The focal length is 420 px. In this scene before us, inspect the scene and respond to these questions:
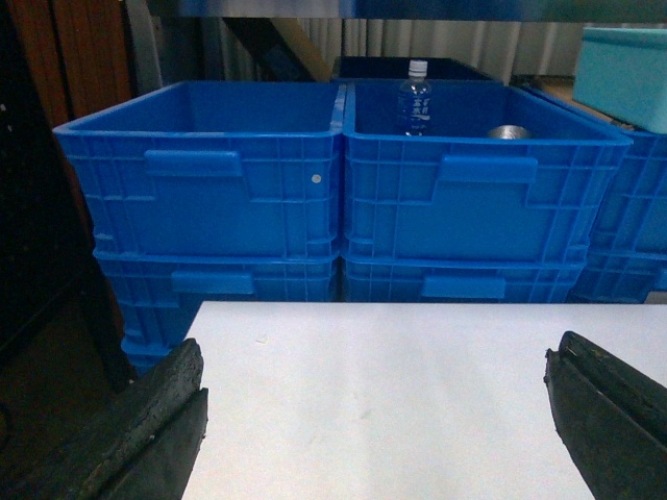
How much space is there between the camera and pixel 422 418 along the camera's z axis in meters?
0.389

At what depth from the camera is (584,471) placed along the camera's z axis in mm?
89

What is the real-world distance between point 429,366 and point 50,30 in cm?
88.0

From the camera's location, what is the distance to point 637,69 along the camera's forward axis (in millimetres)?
502

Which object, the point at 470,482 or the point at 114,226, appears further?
the point at 114,226

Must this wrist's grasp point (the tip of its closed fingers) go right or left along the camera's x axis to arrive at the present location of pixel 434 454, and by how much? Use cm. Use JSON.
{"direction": "right", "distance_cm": 6.8}

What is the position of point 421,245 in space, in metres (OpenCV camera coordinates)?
(0.096, -0.016, 0.523)

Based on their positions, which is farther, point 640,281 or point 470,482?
point 640,281

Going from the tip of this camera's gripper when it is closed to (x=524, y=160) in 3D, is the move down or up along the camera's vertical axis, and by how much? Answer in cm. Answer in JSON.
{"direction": "up", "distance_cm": 12.7}

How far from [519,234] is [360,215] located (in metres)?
0.195

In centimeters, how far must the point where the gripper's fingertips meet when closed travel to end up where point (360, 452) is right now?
29.4

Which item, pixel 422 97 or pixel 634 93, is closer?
pixel 634 93

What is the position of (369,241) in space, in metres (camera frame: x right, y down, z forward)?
(0.032, -0.021, 0.520)

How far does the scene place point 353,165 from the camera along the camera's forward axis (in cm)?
47.4

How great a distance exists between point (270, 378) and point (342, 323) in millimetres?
115

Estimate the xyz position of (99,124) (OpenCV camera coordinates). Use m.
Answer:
(-0.294, -0.162, 0.506)

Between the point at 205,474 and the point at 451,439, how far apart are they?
0.209 meters

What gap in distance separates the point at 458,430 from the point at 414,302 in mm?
207

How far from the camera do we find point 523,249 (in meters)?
0.522

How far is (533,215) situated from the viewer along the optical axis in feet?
1.631

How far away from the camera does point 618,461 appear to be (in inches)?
3.04

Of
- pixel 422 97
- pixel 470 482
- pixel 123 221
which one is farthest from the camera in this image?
pixel 422 97

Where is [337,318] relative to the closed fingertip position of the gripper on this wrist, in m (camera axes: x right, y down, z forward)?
(-0.016, 0.050, 0.414)

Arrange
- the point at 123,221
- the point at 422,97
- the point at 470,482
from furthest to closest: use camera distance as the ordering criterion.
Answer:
1. the point at 422,97
2. the point at 123,221
3. the point at 470,482

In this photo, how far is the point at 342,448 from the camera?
14.18 inches

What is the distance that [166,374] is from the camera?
0.279 feet

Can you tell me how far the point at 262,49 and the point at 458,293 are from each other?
100.3 centimetres
